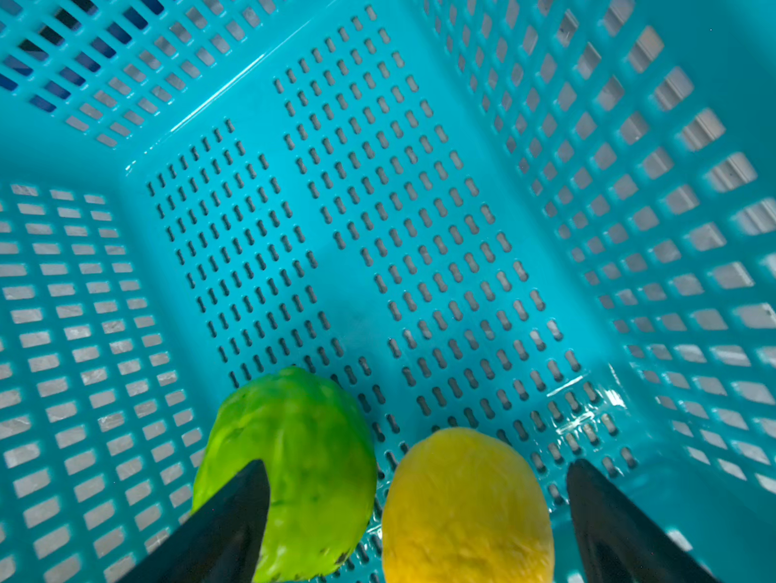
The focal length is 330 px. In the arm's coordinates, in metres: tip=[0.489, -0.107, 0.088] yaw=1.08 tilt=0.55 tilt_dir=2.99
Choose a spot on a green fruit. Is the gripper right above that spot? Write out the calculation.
Green fruit: pixel (292, 462)
Spot straight below the gripper: (430, 455)
Offset right in the image ≈ -0.048 m
Offset up in the image ≈ -0.004 m
Image right, in the arm's axes = (cos(yaw), sin(yaw)) = (cos(1.08), sin(1.08)) = (0.471, 0.882)
Image up, in the arm's axes = (-sin(yaw), cos(yaw)) = (-0.882, 0.471)
Move = offset right × image right + offset up × image up = -0.048 × (0.471, 0.882) + (-0.004) × (-0.882, 0.471) = (-0.019, -0.044) m
New position = tip + move = (0.489, -0.107) + (-0.019, -0.044) = (0.470, -0.151) m
Length of the move = √((-0.019)² + (-0.044)²) = 0.048 m
Lined up (within 0.02 m)? 0.048 ≥ 0.02, so no
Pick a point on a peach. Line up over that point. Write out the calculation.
Peach: pixel (467, 508)
Spot straight below the gripper: (430, 455)
Offset right in the image ≈ 0.013 m
Offset up in the image ≈ -0.011 m
Image right, in the arm's axes = (cos(yaw), sin(yaw)) = (cos(1.08), sin(1.08)) = (0.471, 0.882)
Image up, in the arm's axes = (-sin(yaw), cos(yaw)) = (-0.882, 0.471)
Move = offset right × image right + offset up × image up = 0.013 × (0.471, 0.882) + (-0.011) × (-0.882, 0.471) = (0.016, 0.006) m
New position = tip + move = (0.489, -0.107) + (0.016, 0.006) = (0.505, -0.101) m
Length of the move = √(0.016² + 0.006²) = 0.017 m
Lined up before the move (within 0.02 m)? 0.017 < 0.02, so yes
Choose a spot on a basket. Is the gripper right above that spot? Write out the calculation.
Basket: pixel (417, 230)
Spot straight below the gripper: (430, 455)
Offset right in the image ≈ -0.016 m
Offset up in the image ≈ 0.083 m
Image right, in the arm's axes = (cos(yaw), sin(yaw)) = (cos(1.08), sin(1.08)) = (0.471, 0.882)
Image up, in the arm's axes = (-sin(yaw), cos(yaw)) = (-0.882, 0.471)
Move = offset right × image right + offset up × image up = -0.016 × (0.471, 0.882) + 0.083 × (-0.882, 0.471) = (-0.081, 0.025) m
New position = tip + move = (0.489, -0.107) + (-0.081, 0.025) = (0.408, -0.082) m
Length of the move = √((-0.081)² + 0.025²) = 0.085 m
Lined up (within 0.02 m)? 0.085 ≥ 0.02, so no
